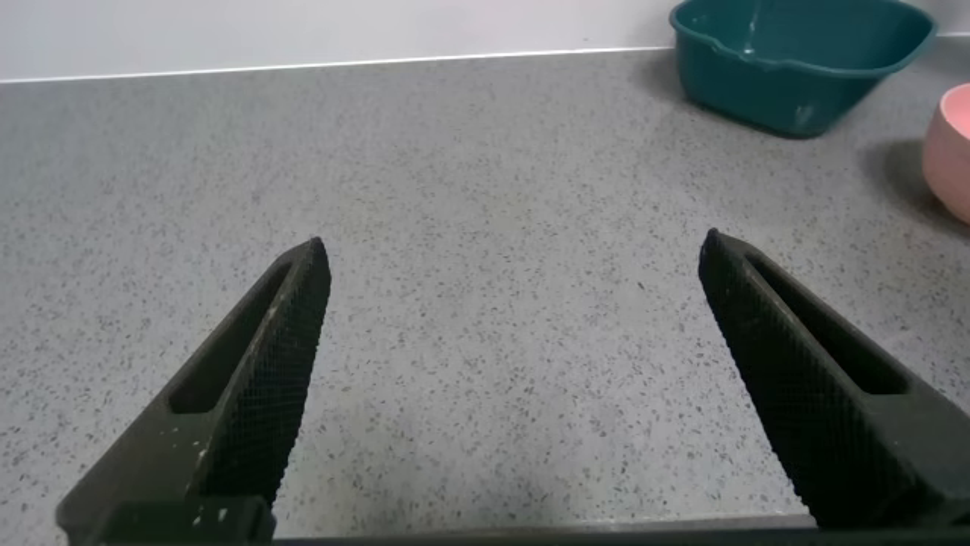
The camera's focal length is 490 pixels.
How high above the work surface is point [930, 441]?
around 19.2 cm

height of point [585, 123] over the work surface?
around 0.0 cm

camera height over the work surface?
around 25.7 cm

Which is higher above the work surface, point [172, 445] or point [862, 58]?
point [172, 445]

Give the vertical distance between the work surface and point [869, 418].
around 19.1 cm

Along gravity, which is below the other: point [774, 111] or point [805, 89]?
point [774, 111]

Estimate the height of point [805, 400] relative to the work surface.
around 18.1 cm

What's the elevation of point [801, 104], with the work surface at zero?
around 4.2 cm

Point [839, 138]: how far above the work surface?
around 0.0 cm

